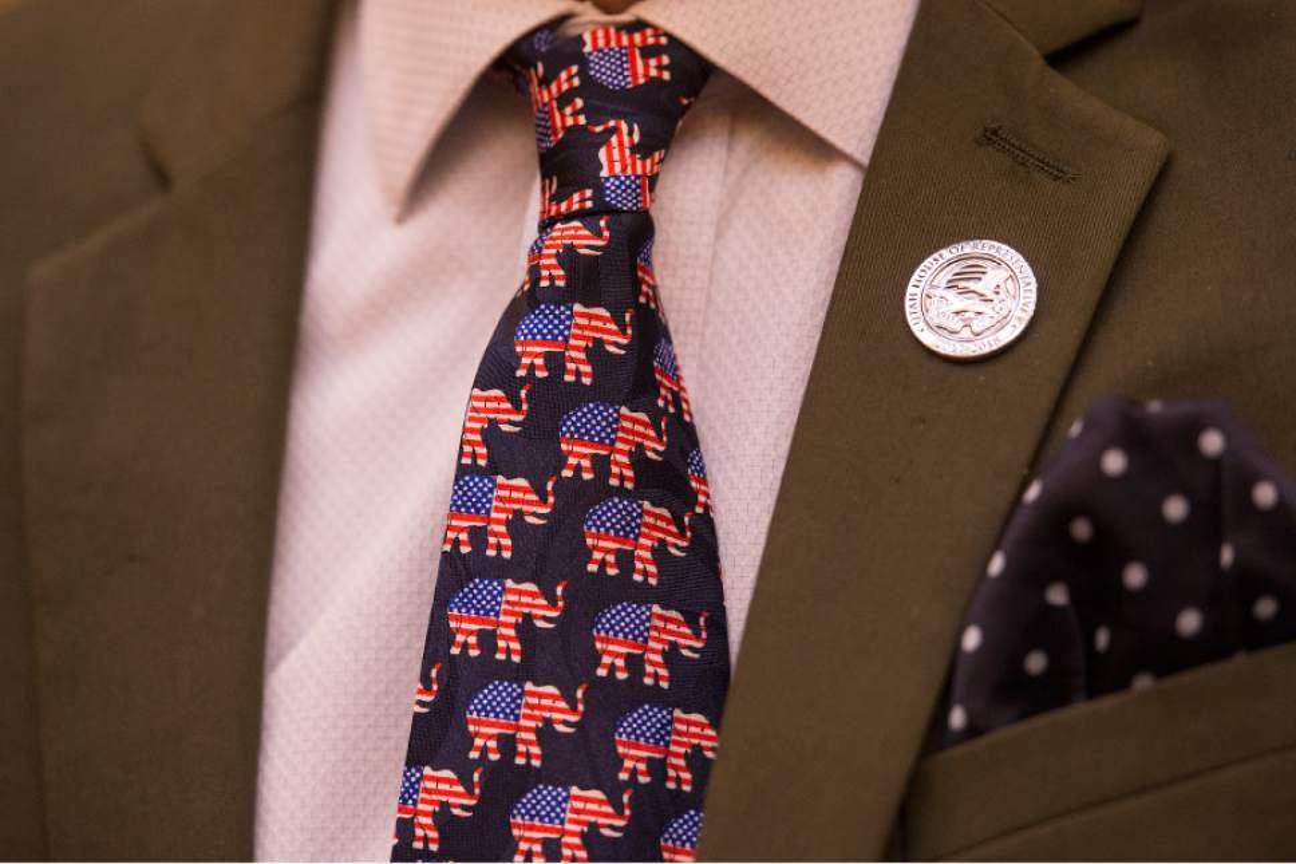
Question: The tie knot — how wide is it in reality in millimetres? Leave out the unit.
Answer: 41

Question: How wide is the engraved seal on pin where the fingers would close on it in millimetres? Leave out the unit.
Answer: 28

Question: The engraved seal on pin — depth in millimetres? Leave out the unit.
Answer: 386

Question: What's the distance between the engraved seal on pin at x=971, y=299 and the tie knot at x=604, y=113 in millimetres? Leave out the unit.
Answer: 96

